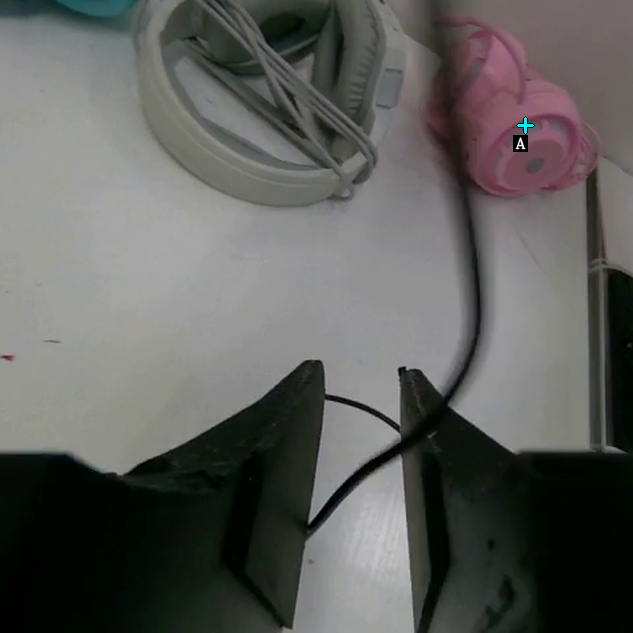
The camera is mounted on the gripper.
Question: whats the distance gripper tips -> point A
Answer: approx. 347 mm

